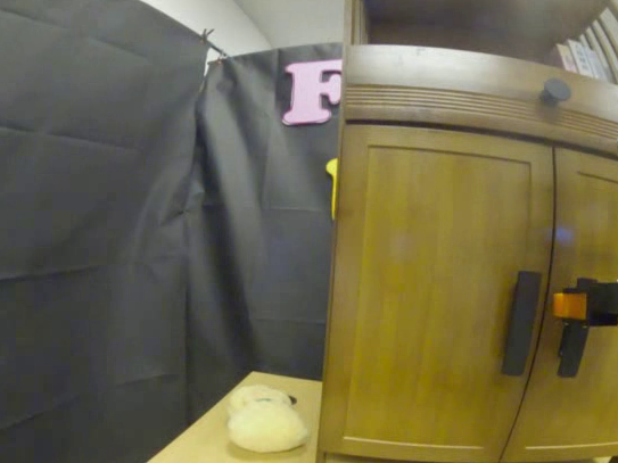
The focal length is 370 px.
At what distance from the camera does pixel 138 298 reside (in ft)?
3.574

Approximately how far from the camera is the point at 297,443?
1.930 feet

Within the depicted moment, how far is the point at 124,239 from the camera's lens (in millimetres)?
1077

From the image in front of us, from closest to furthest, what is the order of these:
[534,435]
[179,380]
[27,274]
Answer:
[534,435] → [27,274] → [179,380]

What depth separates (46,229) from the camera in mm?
825

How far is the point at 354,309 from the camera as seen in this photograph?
18.98 inches

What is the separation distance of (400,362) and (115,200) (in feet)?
3.329

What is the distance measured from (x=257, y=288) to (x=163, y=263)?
0.357 metres

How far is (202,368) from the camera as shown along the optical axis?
1.287m

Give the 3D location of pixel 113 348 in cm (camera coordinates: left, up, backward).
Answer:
(62.2, -39.1, -96.9)

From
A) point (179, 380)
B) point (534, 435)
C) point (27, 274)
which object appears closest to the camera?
point (534, 435)

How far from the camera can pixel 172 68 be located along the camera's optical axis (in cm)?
128.8

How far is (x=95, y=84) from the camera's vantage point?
0.975 m

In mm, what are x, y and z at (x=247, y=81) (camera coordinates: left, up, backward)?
(245, 715, -1376)

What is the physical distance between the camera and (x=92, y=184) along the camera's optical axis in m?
0.985

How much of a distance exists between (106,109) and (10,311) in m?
0.769

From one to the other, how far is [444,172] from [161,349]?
1.107m

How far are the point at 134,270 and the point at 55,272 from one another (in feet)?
0.968

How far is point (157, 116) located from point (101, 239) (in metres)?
0.569

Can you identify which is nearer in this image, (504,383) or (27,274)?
(504,383)

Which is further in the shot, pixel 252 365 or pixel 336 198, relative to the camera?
pixel 252 365

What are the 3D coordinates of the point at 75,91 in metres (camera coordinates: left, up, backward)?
(0.723, 0.552, -0.910)

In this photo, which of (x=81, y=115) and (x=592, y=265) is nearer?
(x=592, y=265)
